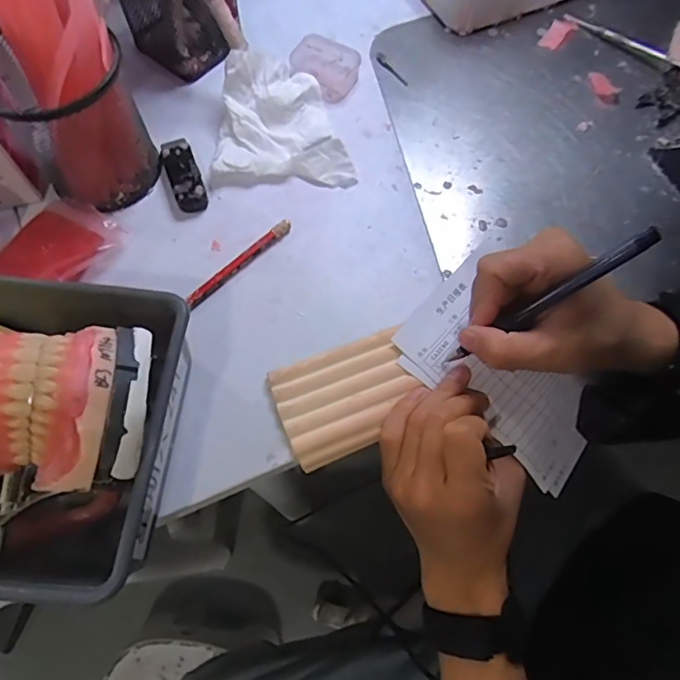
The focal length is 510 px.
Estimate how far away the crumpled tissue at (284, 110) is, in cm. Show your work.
Opposite edges: (210, 171), (355, 171)
Physical size parallel to the image plane ≈ 11.4 cm
Apparent size = 355 - 210 = 145 px
Depth = focal length · physical size / apparent size = 510 · 11.4 / 145 = 40.1 cm
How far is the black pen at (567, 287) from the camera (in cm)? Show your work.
Opposite edges: (447, 360), (660, 236)
Physical size parallel to the image plane ≈ 13.9 cm
Apparent size = √((660 - 447)² + (360 - 236)²) = 246 px
Depth = focal length · physical size / apparent size = 510 · 13.9 / 246 = 28.8 cm
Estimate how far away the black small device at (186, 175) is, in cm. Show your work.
Opposite edges: (170, 141), (198, 212)
Physical size parallel to the image plane ≈ 5.8 cm
Apparent size = √((198 - 170)² + (212 - 141)²) = 76 px
Depth = focal length · physical size / apparent size = 510 · 5.8 / 76 = 38.9 cm
